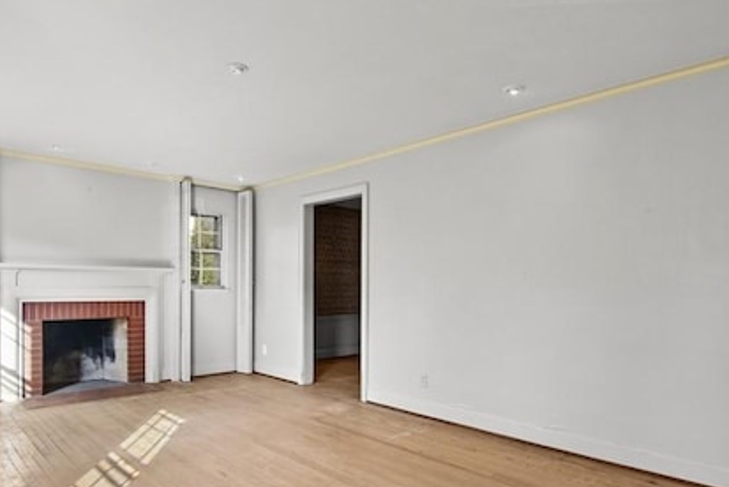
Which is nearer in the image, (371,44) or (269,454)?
(371,44)

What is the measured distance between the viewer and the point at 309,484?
2.99 m

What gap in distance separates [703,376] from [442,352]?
191 cm

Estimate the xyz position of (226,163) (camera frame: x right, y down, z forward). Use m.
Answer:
(-1.50, -0.85, 5.52)

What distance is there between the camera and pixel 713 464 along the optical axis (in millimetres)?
3141

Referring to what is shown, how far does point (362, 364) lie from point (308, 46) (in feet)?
10.8

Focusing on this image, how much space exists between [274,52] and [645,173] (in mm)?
2484

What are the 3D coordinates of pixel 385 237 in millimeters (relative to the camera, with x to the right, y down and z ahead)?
(189, -47, 5127)

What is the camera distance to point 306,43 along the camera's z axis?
2.90 m

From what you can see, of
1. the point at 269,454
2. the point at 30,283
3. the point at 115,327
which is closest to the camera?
the point at 269,454

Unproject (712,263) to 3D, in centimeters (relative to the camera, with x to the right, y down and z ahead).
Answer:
(206, 14, 326)

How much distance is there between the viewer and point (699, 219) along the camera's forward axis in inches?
131

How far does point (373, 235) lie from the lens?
17.2ft

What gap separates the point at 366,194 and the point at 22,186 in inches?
138

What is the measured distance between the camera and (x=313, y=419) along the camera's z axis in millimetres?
4482

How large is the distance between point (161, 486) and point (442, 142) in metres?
3.50

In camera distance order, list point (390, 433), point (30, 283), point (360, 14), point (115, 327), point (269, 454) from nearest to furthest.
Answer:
point (360, 14) < point (269, 454) < point (390, 433) < point (30, 283) < point (115, 327)

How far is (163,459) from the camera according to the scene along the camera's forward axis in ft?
10.9

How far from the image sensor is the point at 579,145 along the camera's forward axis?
3.86 meters

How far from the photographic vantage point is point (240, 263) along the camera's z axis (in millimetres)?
6664

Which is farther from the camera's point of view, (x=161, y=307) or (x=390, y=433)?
(x=161, y=307)

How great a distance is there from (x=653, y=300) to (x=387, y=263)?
7.62 feet
